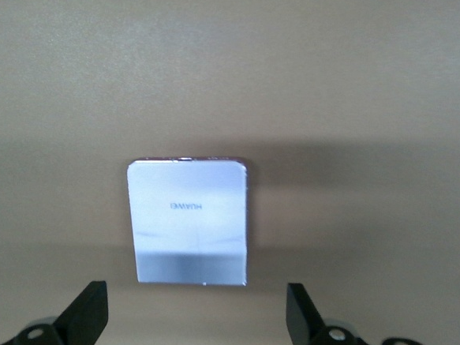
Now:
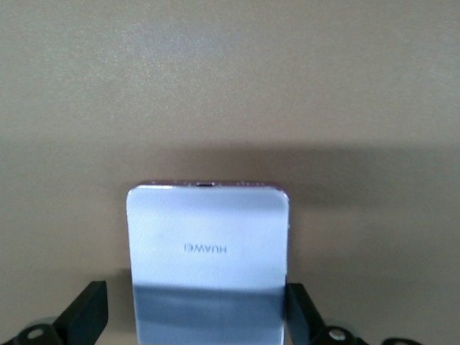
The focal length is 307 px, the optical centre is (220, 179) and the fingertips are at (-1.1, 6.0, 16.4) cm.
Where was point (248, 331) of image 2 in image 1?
[219, 269]
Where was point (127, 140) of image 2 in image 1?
[126, 127]
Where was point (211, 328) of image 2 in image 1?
[192, 268]
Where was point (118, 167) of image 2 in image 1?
[120, 148]
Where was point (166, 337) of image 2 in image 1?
[159, 276]
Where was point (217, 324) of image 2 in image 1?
[197, 264]
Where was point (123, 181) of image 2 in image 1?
[124, 159]
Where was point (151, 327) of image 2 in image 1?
[148, 269]
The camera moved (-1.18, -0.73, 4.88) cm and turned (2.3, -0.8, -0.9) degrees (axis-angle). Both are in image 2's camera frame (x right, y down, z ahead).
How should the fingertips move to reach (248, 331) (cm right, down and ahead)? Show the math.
Same point in image 1: (219, 269)
Lens distortion: small
Without the rotation = (219, 269) rotated by (-2.3, 0.8, 0.9) degrees = (222, 283)
Disparity in y = 283 - 331 = -48 px
Pixels from centre = 283 - 179 = 104 px
Depth = (focal length * move down - pixels from centre * move ahead) / disparity = (307 * (-0.73) - 104 * 4.88) / (-48) = (-224.11 - 507.52) / (-48) = -731.63 / (-48) = 15.2 cm
Right of the camera = (x - centre x) * depth / focal length = (248 - 220) * 15.2 / 307 = 1.4 cm
Down from the camera = (y - centre y) * depth / focal length = (331 - 179) * 15.2 / 307 = 7.5 cm
Offset = (right, down, depth) - fingertips = (1.4, 7.5, 15.2) - (-1.1, 6.0, 16.4) = (2.5, 1.5, -1.2) cm
Between the fingers? maybe
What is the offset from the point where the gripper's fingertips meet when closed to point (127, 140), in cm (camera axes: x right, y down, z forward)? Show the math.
Same point in image 1: (126, 127)
Lens distortion: small
Without the rotation = (126, 127) rotated by (-2.3, 0.8, 0.9) degrees = (132, 138)
Disparity in x = 132 - 127 = 5 px, too small to triangulate
Estimated depth ≈ 14.6 cm
Right of the camera = (x - centre x) * depth / focal length = (127 - 220) * 14.6 / 307 = -4.4 cm
Down from the camera = (y - centre y) * depth / focal length = (140 - 179) * 14.6 / 307 = -1.9 cm
Offset = (right, down, depth) - fingertips = (-4.4, -1.9, 14.6) - (-1.1, 6.0, 16.4) = (-3.3, -7.9, -1.8) cm
Between the fingers? no
